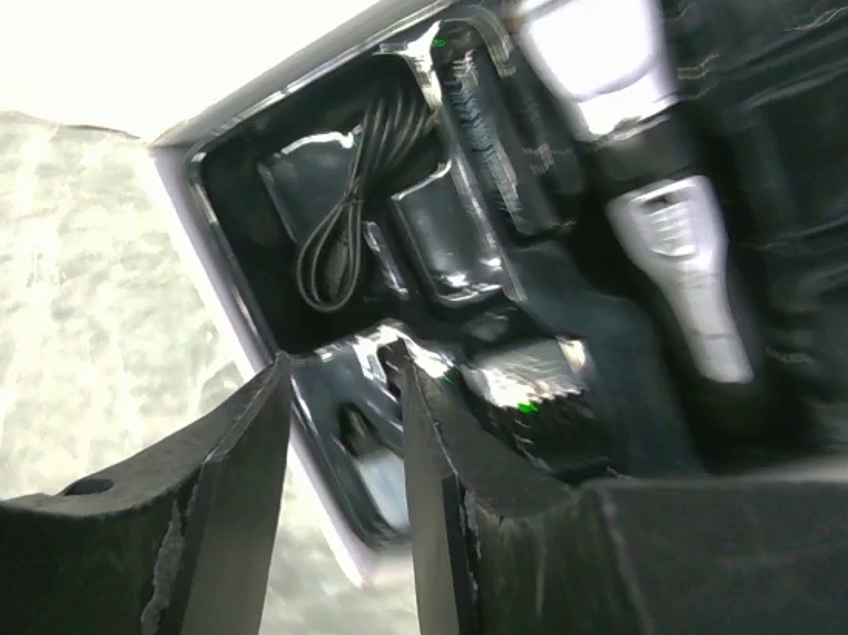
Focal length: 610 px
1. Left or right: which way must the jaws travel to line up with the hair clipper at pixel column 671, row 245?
Right.
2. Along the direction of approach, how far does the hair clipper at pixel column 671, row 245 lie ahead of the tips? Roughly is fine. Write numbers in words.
Six centimetres.
